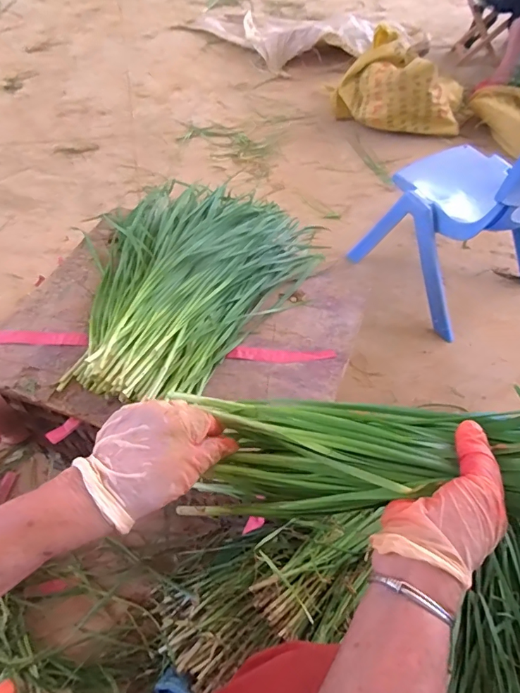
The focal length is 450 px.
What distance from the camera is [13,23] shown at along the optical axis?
2.031 meters

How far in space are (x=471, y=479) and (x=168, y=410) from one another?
235 mm

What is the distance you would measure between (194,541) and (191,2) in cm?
254.8

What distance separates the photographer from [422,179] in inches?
42.23

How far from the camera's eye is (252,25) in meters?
2.050

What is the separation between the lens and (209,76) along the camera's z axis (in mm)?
1827

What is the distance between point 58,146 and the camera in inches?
56.87

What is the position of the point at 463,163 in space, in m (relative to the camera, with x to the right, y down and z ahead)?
(0.486, -0.439, 1.078)

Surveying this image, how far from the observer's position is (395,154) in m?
1.518

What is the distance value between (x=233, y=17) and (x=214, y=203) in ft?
6.263

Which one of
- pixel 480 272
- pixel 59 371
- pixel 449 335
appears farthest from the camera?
pixel 480 272

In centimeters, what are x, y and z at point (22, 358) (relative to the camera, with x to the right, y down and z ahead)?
(-32.6, 1.7, 61.8)

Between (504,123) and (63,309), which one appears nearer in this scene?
(63,309)

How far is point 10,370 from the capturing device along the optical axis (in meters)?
0.610

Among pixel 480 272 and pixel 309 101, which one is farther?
pixel 309 101

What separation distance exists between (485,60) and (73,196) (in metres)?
1.927

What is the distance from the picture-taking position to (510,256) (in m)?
1.231

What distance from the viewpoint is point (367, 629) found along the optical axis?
0.299 meters

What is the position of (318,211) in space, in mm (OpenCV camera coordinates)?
(171, -393, 1312)

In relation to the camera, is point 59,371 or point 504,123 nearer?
point 59,371

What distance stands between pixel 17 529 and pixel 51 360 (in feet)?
1.127

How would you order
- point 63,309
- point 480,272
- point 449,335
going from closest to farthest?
point 63,309 < point 449,335 < point 480,272

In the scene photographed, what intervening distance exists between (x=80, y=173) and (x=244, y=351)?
41.74 inches
